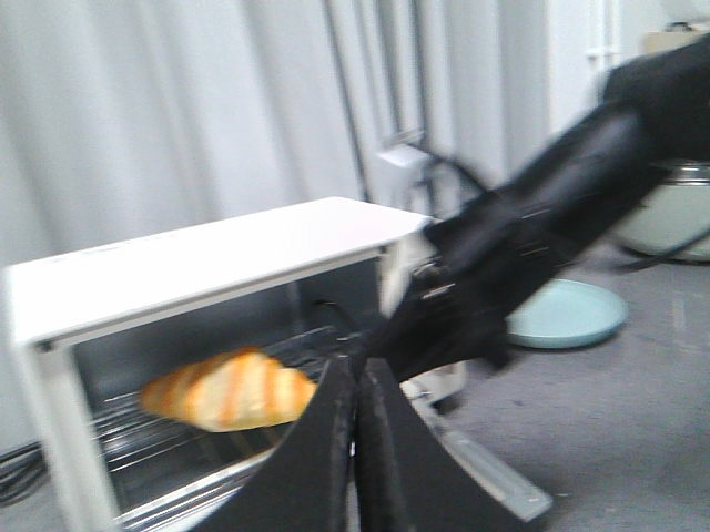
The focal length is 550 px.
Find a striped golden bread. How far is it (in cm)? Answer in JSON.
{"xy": [237, 390], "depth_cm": 41.7}
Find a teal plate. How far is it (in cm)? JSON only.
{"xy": [568, 315], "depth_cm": 72.8}
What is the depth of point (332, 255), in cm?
43.2
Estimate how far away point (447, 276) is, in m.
0.283
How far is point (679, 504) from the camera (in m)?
0.412
